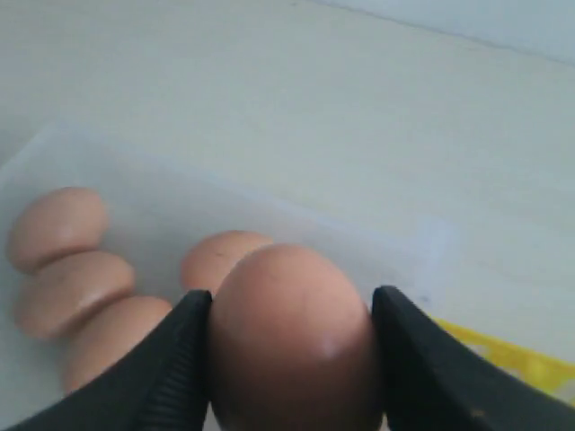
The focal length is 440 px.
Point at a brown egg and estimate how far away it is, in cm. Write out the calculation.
Location: (294, 363)
Opposite edges: (208, 337), (375, 337)
Span in pixels = 375 - 208 = 167 px
True span ≈ 3.7 cm
Distance from the camera = focal length · true span / span in pixels = 440 · 3.7 / 167 = 9.7 cm
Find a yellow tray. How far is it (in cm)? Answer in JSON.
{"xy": [545, 373], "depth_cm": 18.9}
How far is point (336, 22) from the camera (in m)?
0.397
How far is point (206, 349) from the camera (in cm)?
10.9
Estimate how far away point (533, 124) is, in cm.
32.3
